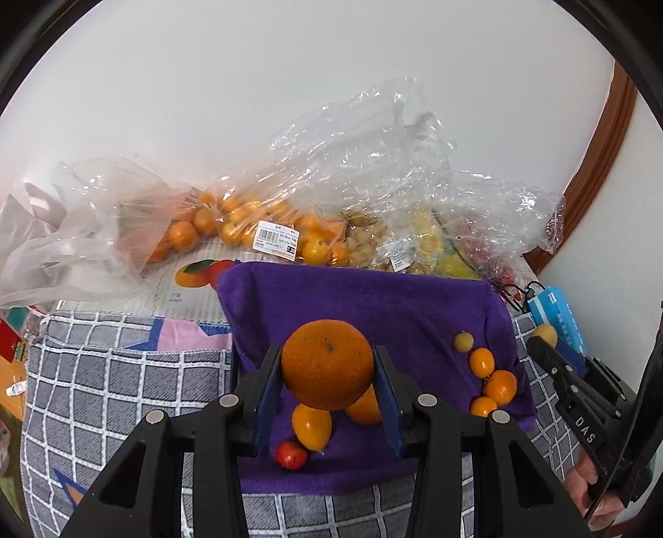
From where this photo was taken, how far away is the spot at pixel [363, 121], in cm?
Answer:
22.1 centimeters
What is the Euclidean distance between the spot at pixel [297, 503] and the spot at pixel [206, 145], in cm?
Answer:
41.1 centimeters
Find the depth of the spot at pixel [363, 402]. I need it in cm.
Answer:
19.1 centimeters
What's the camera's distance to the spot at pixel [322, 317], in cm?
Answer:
26.9 centimeters
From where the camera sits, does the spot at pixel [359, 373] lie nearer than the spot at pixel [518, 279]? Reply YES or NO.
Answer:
YES
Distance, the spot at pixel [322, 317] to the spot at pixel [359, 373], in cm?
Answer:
17.1 centimeters
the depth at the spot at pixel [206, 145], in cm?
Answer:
27.6 centimeters
